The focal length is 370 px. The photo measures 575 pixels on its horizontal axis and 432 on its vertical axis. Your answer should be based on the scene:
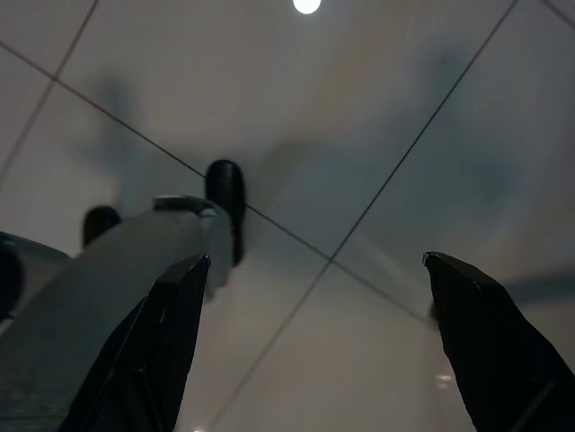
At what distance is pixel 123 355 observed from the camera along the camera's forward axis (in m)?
0.075

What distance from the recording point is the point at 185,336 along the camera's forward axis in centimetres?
8.0

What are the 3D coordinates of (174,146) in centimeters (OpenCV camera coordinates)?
(-19.3, -11.5, 62.5)

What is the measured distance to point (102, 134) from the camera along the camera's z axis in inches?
24.93

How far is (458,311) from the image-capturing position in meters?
0.092

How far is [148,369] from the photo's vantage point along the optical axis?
71 millimetres

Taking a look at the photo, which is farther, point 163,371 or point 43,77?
point 43,77

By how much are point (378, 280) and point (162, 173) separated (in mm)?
436

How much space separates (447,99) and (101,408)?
2.249 feet

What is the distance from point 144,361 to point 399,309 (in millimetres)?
677

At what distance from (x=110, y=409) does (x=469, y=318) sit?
0.080 metres

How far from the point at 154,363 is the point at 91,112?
670mm

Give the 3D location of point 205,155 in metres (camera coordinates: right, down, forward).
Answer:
(-0.141, -0.100, 0.629)

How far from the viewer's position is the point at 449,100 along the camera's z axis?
0.631 meters

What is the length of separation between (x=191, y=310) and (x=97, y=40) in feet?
2.167

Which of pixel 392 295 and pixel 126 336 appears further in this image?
pixel 392 295

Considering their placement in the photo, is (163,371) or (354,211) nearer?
(163,371)

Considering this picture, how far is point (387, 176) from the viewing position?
652 millimetres

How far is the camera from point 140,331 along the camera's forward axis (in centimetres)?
8.0

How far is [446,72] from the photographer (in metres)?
0.627

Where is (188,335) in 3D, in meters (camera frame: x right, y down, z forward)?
(-0.022, 0.027, 0.081)
